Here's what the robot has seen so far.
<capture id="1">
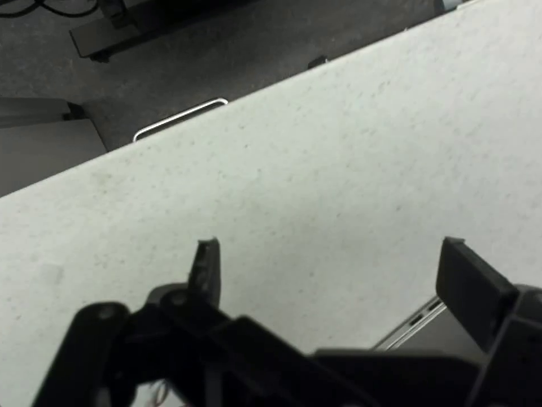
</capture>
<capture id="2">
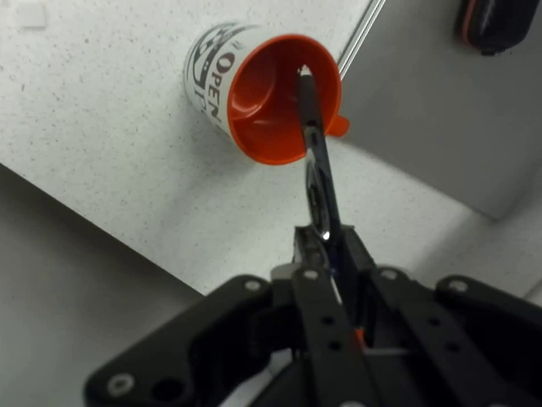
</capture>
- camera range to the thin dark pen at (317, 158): 7.2 in
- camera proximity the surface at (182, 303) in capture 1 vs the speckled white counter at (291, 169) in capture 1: the surface at (182, 303) in capture 1
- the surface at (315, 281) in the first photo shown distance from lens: 13.6 in
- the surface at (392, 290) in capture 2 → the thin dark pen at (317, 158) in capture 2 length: 3.1 in
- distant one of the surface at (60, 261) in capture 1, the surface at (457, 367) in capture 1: the surface at (60, 261) in capture 1
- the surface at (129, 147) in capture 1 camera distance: 12.0 in
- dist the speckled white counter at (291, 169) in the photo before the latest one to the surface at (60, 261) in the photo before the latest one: 7.7 in
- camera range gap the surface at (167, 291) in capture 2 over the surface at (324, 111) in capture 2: 6.4 in
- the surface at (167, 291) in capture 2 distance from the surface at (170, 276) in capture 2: 0.8 in
